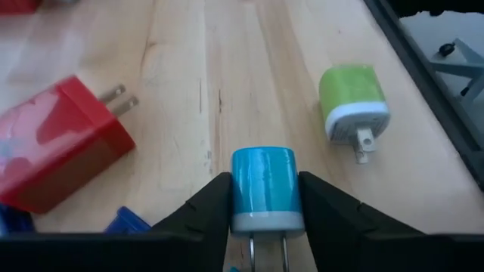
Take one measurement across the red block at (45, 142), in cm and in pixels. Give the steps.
Actual size: about 4.9 cm
Edge pixels: (19, 105), (78, 187)
Size in pixels = sqrt((78 - 19)^2 + (187 - 105)^2) = 101 px
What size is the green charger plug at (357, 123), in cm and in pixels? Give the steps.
Actual size: about 5.4 cm
Edge pixels: (347, 64), (364, 163)
Size in pixels = sqrt((364 - 347)^2 + (163 - 64)^2) = 100 px
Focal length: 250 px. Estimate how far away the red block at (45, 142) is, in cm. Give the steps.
Distance from the camera = focal length * actual size / size in pixels = 250 * 4.9 / 101 = 12.1 cm
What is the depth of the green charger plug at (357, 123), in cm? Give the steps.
Distance from the camera = focal length * actual size / size in pixels = 250 * 5.4 / 100 = 13.5 cm
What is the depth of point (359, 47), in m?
0.185
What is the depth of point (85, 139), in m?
0.111
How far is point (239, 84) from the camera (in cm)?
16.4
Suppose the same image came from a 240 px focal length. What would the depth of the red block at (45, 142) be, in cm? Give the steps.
Distance from the camera = focal length * actual size / size in pixels = 240 * 4.9 / 101 = 11.6 cm
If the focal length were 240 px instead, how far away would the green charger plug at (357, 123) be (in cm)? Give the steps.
Distance from the camera = focal length * actual size / size in pixels = 240 * 5.4 / 100 = 13.0 cm
